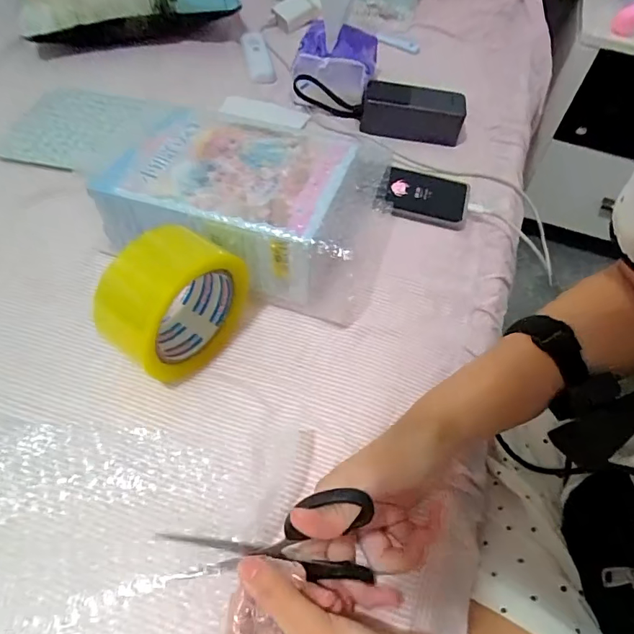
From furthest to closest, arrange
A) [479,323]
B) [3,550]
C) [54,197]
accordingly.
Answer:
1. [54,197]
2. [479,323]
3. [3,550]

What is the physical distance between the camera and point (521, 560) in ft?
1.118

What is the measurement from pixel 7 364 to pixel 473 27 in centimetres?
84.3

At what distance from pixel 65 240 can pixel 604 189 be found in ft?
3.551

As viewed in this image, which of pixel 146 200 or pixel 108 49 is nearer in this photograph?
pixel 146 200

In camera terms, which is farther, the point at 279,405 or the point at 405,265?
the point at 405,265

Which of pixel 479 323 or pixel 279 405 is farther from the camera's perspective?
pixel 479 323

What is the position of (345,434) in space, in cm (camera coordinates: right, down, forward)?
(2.2, 8.9, 33.8)

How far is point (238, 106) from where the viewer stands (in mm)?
592

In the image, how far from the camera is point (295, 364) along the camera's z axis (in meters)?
0.375

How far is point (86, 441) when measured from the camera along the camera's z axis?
0.322 meters

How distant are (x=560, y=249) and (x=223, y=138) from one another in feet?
3.046

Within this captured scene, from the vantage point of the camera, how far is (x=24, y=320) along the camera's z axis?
39.2cm

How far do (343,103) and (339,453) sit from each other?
1.549ft

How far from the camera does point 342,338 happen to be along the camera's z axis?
1.281ft

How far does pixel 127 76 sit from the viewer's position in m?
0.711

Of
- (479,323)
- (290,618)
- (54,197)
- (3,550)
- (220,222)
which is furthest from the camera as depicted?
(54,197)

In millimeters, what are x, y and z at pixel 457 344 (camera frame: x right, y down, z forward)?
(129, 25, 410)

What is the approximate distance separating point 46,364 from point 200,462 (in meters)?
0.156

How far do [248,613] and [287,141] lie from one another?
37.8 cm

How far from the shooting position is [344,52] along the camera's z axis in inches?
22.27

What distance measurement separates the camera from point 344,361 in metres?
0.379

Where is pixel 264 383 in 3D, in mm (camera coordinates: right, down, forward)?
(-43, 54, 363)
